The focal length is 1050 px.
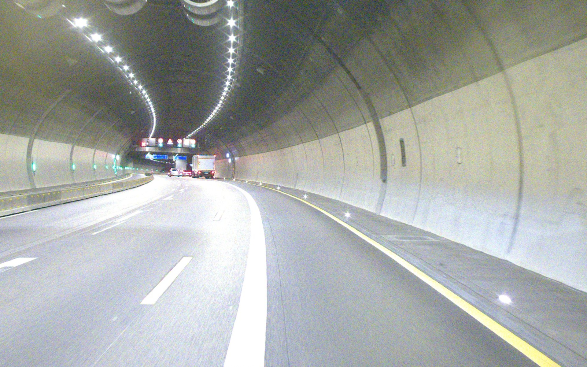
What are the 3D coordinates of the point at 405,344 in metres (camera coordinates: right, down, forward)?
(0.97, 1.40, 8.94)

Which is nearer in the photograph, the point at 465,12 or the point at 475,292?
the point at 475,292

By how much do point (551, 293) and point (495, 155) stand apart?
7.12m

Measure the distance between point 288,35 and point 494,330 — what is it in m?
31.2

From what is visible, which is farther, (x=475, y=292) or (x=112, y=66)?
(x=112, y=66)

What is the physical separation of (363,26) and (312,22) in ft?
21.7

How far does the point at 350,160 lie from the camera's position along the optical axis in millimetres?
47190

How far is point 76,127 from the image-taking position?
74542mm

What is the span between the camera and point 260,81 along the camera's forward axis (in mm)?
66202

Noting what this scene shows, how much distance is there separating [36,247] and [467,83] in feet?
28.4

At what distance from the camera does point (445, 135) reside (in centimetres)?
2386

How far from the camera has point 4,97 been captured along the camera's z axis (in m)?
48.6

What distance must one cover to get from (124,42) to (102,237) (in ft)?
112

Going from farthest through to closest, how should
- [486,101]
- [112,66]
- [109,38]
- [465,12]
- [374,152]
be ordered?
[112,66]
[109,38]
[374,152]
[486,101]
[465,12]

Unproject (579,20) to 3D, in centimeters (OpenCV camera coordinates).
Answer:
(341, -187, 1239)

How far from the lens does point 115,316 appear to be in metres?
10.4

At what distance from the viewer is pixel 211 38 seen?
2115 inches

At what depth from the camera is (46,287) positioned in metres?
13.0

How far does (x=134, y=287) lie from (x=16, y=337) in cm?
376

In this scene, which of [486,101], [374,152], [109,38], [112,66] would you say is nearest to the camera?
[486,101]

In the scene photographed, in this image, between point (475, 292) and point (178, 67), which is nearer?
point (475, 292)

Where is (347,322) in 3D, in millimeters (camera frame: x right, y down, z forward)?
(540, 1375, 10140)

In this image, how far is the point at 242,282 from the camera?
13597 mm
